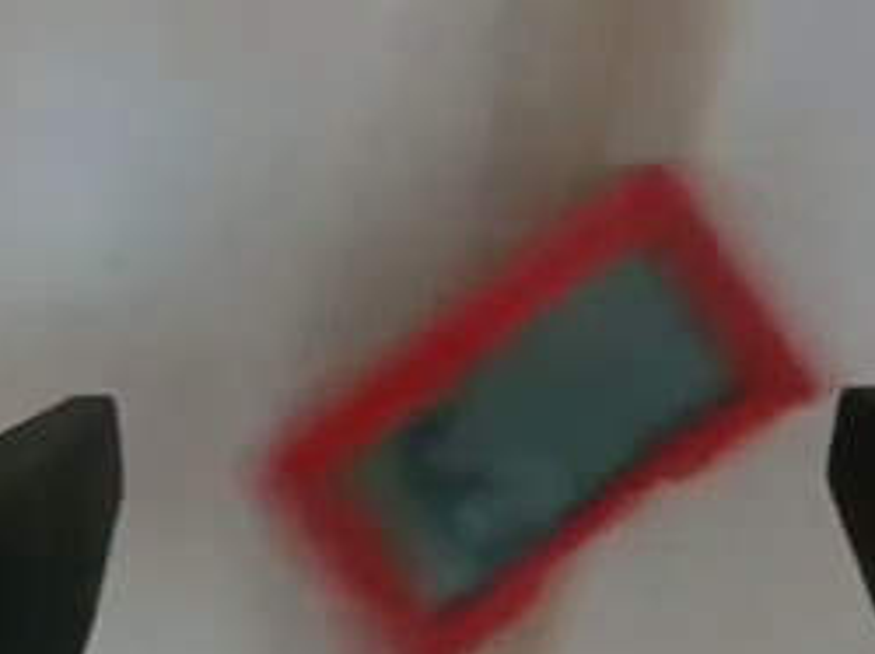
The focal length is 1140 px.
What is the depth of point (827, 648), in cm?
15.5
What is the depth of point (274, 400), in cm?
14.7
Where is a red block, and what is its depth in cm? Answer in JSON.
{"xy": [540, 417], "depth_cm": 14.8}
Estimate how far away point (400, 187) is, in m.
0.148
